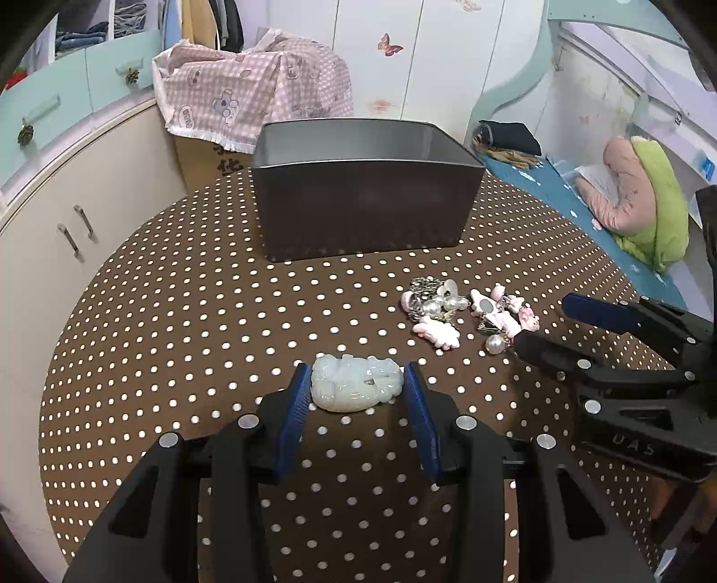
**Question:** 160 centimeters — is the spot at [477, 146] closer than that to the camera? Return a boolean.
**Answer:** true

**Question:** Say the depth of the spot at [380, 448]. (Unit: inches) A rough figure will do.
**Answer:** 4

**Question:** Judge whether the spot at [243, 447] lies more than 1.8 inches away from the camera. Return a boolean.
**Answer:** true

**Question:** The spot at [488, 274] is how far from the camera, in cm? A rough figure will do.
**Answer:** 19

